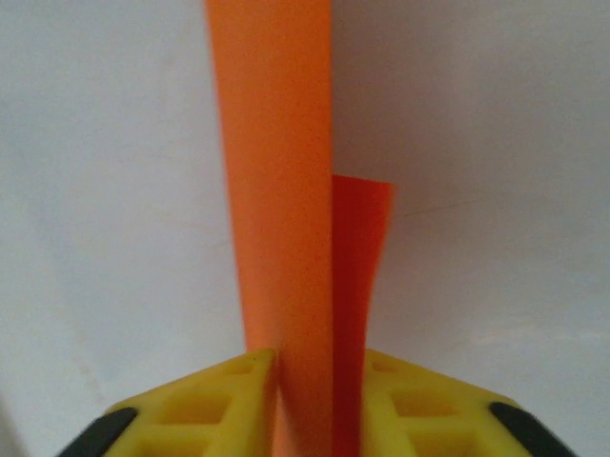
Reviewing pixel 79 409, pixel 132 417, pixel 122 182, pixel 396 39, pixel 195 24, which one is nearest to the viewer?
pixel 132 417

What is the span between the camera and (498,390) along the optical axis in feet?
0.418

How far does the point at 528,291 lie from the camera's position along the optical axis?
11.3cm

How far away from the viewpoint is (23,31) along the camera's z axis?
188 mm

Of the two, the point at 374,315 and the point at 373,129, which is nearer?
the point at 373,129

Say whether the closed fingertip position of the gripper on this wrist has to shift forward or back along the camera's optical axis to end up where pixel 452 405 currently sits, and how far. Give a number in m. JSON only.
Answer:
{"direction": "back", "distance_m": 0.026}

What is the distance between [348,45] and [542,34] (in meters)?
0.052

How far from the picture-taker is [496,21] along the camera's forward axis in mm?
96

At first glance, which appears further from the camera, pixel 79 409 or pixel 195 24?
pixel 79 409

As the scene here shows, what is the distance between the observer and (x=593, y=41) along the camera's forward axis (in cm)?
8.9

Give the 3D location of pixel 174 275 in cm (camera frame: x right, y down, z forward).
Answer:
(-6.6, 2.4, 19.0)

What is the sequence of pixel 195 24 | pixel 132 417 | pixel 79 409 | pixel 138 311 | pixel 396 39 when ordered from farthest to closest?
pixel 79 409 > pixel 138 311 > pixel 195 24 > pixel 396 39 > pixel 132 417

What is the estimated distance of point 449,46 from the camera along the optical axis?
103 mm

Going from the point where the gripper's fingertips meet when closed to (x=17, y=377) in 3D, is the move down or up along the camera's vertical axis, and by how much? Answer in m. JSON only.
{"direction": "down", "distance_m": 0.106}

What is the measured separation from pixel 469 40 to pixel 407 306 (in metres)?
0.086

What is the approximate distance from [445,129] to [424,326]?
0.068m

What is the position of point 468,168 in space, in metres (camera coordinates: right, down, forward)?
(0.048, -0.018, 0.110)

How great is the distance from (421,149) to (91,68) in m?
0.156

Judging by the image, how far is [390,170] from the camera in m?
0.122

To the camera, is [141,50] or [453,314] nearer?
[453,314]

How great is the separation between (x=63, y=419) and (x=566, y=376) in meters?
0.381

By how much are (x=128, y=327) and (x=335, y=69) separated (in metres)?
0.195

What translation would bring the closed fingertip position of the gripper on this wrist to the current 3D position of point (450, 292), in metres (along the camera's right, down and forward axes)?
(0.047, -0.013, 0.031)

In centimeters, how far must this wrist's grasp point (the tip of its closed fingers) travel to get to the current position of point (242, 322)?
9.0

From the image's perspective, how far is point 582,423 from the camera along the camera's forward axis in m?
0.118

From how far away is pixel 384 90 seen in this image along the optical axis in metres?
0.115

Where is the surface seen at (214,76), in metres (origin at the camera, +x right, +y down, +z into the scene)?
(-0.034, -0.057, 0.140)
